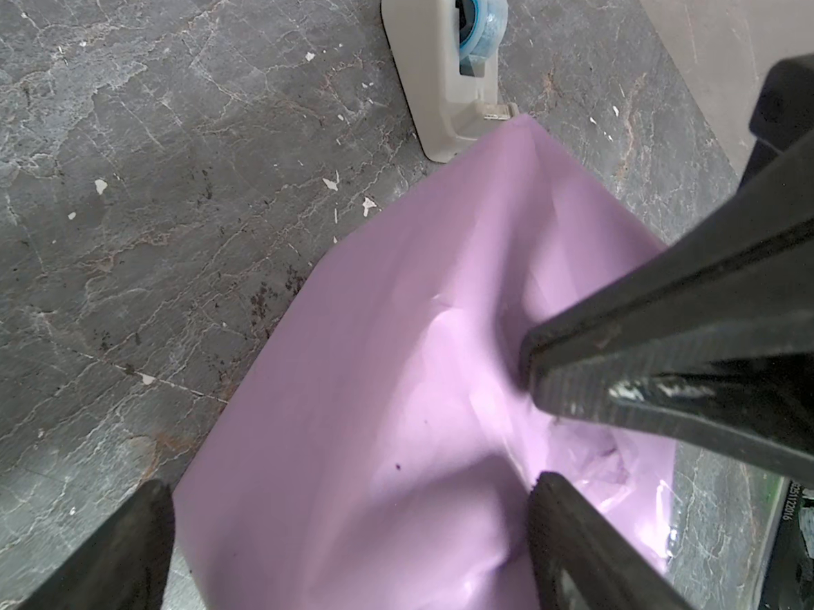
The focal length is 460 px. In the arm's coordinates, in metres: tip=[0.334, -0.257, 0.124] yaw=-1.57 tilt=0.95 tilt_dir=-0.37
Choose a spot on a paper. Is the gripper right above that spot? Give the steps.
Paper: pixel (406, 354)
Where the gripper would land: (347, 512)
Gap right in the picture ~ 0.006 m
Gap up in the picture ~ 0.028 m
Picture right, in the arm's axes = (cos(yaw), sin(yaw)) = (cos(-1.57), sin(-1.57)) = (0.001, -1.000)
Picture up, in the arm's axes = (-sin(yaw), cos(yaw)) = (1.000, 0.001)
Move = gap right * picture right + gap up * picture up = 0.006 * (0.001, -1.000) + 0.028 * (1.000, 0.001) = (0.028, -0.006) m
Goal = tip + move = (0.334, -0.257) + (0.028, -0.006) = (0.362, -0.263) m
Length of the move = sqrt(0.028**2 + (-0.006)**2) = 0.029 m
Lined up (within 0.02 m)? 0.029 >= 0.02, so no
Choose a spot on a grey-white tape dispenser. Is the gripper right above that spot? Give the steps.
Grey-white tape dispenser: pixel (450, 52)
Where the gripper would land: (347, 512)
Gap right in the picture ~ 0.104 m
Gap up in the picture ~ 0.217 m
Picture right, in the arm's axes = (cos(yaw), sin(yaw)) = (cos(-1.57), sin(-1.57)) = (0.001, -1.000)
Picture up, in the arm's axes = (-sin(yaw), cos(yaw)) = (1.000, 0.001)
Move = gap right * picture right + gap up * picture up = 0.104 * (0.001, -1.000) + 0.217 * (1.000, 0.001) = (0.217, -0.104) m
Goal = tip + move = (0.334, -0.257) + (0.217, -0.104) = (0.551, -0.361) m
Length of the move = sqrt(0.217**2 + (-0.104)**2) = 0.241 m
Lined up (within 0.02 m)? 0.241 >= 0.02, so no
